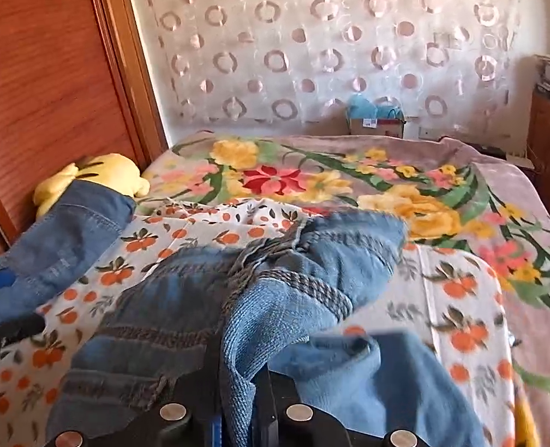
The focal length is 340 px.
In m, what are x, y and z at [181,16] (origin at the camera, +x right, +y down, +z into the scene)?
(-0.539, -1.341, 1.834)

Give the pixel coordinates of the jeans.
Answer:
[281,283]

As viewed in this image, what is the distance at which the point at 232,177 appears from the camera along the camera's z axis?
3.652ft

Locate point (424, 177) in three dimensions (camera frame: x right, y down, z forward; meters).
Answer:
(0.485, -0.159, 1.033)

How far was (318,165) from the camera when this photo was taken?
3.732 feet

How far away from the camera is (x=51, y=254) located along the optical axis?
1.184 ft

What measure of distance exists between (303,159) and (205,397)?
1.151 m

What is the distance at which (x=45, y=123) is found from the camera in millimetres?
865

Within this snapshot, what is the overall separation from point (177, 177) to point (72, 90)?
1.624 ft

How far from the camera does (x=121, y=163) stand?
3.156ft

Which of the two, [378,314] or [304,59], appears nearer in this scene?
[378,314]

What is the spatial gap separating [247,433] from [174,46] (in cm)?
234.4

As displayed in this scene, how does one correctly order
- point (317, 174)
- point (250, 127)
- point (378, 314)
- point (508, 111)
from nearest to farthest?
point (378, 314)
point (317, 174)
point (508, 111)
point (250, 127)

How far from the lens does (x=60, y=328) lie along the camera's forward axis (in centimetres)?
28.2

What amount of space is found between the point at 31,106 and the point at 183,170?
1.880 feet

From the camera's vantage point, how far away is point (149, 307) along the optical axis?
0.181m

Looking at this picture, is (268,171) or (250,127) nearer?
(268,171)

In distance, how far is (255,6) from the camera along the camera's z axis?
67.83 inches
